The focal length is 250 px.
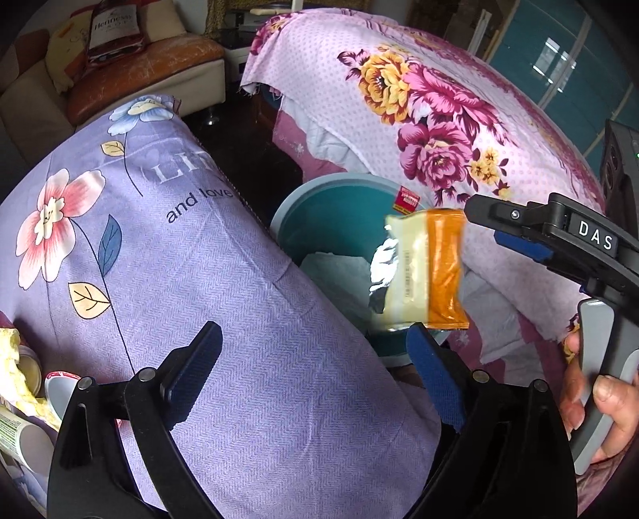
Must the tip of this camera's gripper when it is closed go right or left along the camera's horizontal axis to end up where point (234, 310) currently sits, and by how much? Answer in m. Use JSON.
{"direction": "left", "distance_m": 0.051}

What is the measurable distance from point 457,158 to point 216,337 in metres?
0.361

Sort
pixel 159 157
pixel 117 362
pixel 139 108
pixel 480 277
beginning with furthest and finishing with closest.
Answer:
pixel 480 277 > pixel 139 108 > pixel 159 157 > pixel 117 362

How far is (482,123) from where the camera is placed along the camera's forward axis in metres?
0.242

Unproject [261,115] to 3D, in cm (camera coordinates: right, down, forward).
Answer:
(-17.0, -48.1, 71.0)

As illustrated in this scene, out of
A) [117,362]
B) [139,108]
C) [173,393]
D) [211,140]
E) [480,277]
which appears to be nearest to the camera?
[173,393]

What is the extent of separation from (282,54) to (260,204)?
0.541 m

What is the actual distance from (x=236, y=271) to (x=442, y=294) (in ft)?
0.610

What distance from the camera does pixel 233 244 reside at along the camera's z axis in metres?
0.169

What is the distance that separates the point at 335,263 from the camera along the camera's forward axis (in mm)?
368

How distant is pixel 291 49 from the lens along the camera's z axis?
0.367m

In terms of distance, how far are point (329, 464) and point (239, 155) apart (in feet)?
3.448

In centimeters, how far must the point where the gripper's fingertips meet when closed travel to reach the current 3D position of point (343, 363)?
4.3

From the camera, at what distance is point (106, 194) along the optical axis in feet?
0.577

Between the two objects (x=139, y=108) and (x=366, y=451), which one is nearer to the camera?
(x=366, y=451)

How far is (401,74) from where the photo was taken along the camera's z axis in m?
0.279

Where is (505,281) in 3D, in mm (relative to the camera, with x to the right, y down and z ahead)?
(296, 34, 288)

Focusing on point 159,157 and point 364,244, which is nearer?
point 159,157

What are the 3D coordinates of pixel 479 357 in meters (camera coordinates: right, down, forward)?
(0.337, 0.198, 0.380)

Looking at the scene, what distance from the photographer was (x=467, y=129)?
25.4 cm

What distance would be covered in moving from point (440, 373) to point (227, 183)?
230mm

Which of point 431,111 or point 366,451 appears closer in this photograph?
point 366,451

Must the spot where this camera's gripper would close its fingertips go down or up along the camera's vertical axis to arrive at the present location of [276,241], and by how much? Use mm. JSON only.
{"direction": "up", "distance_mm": 52}

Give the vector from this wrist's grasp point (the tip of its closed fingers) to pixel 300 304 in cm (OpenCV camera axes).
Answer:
(-0.7, -0.5, 3.3)

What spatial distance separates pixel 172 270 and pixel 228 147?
0.973 m

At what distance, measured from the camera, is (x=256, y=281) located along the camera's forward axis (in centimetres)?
16.1

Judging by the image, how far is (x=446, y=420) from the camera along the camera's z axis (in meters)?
0.063
